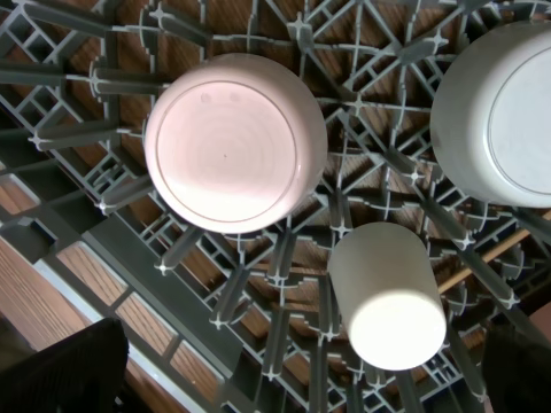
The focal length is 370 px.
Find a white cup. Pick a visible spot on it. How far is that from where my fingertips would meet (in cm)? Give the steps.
Where the fingertips would meet: pixel (302, 339), depth: about 9.5 cm
White cup: pixel (382, 279), depth: about 21.6 cm
Forward = object depth - fingertip depth = 21.6 - 9.5 = 12.1 cm
Right of the fingertips: about 4.5 cm
Down from the fingertips: about 0.8 cm
Total distance = sqrt(forward^2 + right^2 + down^2) = sqrt(12.1^2 + 4.5^2 + 0.8^2) = 12.9 cm
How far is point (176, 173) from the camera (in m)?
0.213
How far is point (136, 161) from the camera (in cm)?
30.4
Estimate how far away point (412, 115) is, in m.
0.279
